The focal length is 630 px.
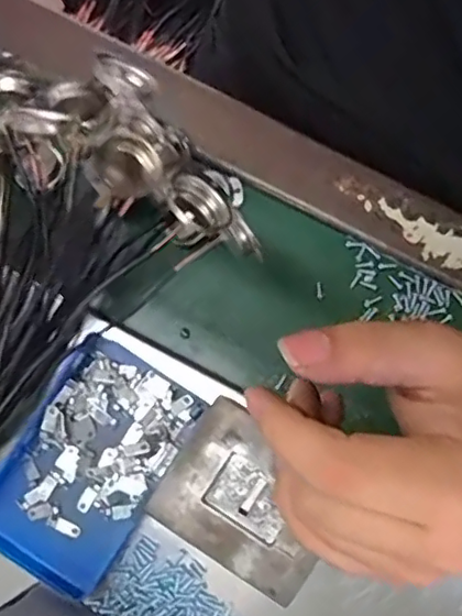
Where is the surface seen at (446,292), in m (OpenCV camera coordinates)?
(0.114, -0.008, 0.331)

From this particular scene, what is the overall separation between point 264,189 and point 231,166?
21 millimetres

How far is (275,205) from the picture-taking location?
349mm

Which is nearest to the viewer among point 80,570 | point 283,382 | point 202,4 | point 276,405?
point 276,405

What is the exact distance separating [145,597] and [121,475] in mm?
60

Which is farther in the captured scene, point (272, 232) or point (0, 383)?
point (272, 232)

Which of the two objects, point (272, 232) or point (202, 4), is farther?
point (202, 4)

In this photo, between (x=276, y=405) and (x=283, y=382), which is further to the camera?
(x=283, y=382)

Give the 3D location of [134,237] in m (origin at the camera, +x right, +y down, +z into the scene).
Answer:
(-0.049, -0.035, 0.326)

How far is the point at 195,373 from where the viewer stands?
1.009 feet

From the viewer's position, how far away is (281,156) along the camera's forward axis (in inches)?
13.69

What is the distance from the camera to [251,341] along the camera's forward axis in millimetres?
336

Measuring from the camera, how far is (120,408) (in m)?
0.307

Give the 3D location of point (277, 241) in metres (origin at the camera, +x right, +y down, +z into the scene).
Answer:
(0.026, -0.036, 0.347)

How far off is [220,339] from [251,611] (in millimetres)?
158

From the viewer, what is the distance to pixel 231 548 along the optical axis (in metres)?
0.272

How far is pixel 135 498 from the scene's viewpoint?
0.298 meters

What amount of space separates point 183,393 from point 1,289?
0.104m

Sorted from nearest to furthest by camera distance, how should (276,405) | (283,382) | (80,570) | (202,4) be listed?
(276,405) → (80,570) → (283,382) → (202,4)

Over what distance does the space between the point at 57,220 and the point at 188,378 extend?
103 millimetres

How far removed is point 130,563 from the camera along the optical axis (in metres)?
0.297

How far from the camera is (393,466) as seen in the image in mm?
176

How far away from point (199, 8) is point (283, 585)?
870mm
